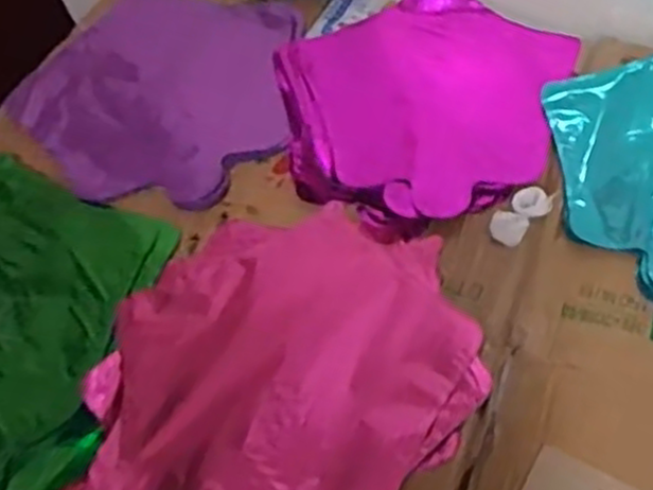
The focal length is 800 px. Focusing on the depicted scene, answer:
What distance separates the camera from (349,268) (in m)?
0.600

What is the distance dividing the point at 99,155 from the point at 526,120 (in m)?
0.342

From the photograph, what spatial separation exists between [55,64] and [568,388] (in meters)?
0.529

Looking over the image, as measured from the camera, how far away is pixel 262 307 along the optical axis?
1.948ft

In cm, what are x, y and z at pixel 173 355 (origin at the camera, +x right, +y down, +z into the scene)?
(-9.6, 7.3, 58.8)

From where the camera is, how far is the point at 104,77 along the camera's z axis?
75.1cm

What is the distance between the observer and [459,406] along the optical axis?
52.6cm

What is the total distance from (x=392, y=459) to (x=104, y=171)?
0.333 m

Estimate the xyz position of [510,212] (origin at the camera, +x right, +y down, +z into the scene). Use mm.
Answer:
(140, -24, 598)

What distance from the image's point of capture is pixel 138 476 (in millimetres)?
546

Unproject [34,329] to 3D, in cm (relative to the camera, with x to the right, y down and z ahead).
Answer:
(-18.9, 5.5, 61.9)

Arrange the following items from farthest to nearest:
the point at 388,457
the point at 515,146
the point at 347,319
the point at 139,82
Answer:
the point at 139,82 → the point at 515,146 → the point at 347,319 → the point at 388,457

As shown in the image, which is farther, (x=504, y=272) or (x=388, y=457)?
(x=504, y=272)

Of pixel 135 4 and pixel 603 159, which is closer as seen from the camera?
pixel 603 159

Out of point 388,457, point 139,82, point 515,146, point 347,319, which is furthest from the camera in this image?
point 139,82

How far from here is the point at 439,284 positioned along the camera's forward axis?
1.912 feet

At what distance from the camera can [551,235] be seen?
0.583 metres

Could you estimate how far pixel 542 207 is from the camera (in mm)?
594

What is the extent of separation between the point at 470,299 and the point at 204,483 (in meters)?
0.204

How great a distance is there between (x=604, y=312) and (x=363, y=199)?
204 mm

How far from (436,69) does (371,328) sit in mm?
263

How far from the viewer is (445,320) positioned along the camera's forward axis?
1.830ft

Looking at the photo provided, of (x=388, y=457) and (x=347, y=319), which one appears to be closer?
(x=388, y=457)
